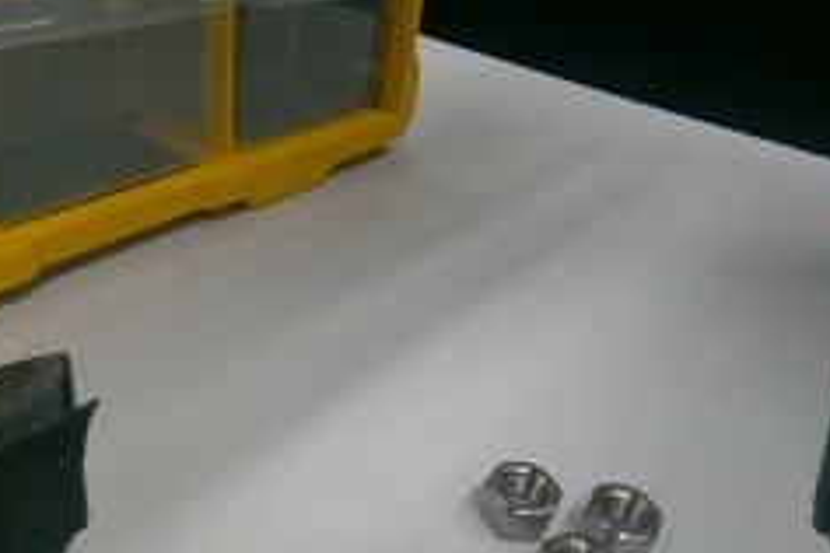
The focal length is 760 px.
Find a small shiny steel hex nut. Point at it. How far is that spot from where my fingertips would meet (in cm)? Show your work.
Where the fingertips would meet: pixel (446, 383), depth ≈ 11.4 cm
Small shiny steel hex nut: pixel (621, 516), depth ≈ 21.8 cm
Ahead = object depth - fingertip depth = 21.8 - 11.4 = 10.4 cm
Right of the fingertips ≈ 5.9 cm
Down from the fingertips ≈ 4.5 cm
Straight-line distance = √(ahead² + right² + down²) = √(10.4² + 5.9² + 4.5²) = 12.8 cm
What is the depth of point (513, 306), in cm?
32.9
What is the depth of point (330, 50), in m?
0.379
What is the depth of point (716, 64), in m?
1.056
